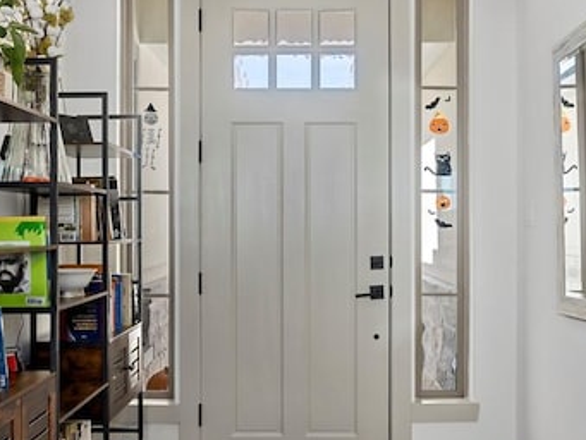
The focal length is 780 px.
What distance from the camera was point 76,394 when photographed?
114 inches

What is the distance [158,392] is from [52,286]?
163 centimetres

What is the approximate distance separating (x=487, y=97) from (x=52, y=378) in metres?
2.51

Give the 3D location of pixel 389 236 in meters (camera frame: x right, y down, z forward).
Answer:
(0.48, 0.08, 3.88)

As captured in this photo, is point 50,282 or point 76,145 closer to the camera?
point 50,282

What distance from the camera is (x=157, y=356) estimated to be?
3.93m

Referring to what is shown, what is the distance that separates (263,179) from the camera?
3.90m

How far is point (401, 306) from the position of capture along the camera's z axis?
385cm

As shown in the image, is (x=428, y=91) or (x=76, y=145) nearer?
(x=76, y=145)

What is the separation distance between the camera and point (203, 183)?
12.8ft

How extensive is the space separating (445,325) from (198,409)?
131 centimetres

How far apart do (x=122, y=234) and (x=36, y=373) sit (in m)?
1.30

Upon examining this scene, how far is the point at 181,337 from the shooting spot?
12.7ft

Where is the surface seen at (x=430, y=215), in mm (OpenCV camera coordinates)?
(698, -21, 3954)

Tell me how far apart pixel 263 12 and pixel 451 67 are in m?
0.99

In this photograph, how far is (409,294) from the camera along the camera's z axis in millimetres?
3862

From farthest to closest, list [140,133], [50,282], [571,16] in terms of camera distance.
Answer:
[140,133] → [571,16] → [50,282]

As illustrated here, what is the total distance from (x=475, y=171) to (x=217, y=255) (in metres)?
1.35

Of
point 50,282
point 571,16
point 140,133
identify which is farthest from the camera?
point 140,133

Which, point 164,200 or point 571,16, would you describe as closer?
point 571,16

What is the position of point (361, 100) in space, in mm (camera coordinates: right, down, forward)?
(343, -593, 3904)

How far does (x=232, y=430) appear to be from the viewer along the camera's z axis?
3851mm

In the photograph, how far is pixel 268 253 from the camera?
153 inches
